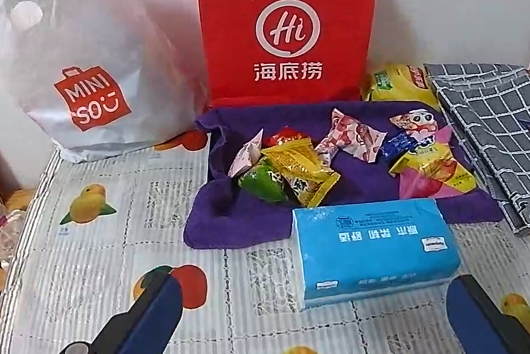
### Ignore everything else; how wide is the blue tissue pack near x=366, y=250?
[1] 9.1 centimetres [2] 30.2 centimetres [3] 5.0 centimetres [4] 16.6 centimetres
1

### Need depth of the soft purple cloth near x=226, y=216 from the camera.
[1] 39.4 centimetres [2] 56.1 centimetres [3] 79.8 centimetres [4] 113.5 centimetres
1

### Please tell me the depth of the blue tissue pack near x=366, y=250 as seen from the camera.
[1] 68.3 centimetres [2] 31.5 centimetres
2

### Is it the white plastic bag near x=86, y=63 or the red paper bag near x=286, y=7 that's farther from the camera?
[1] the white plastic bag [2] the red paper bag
2

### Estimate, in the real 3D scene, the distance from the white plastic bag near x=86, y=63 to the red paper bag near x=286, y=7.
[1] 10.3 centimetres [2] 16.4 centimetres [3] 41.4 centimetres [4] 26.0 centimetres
4

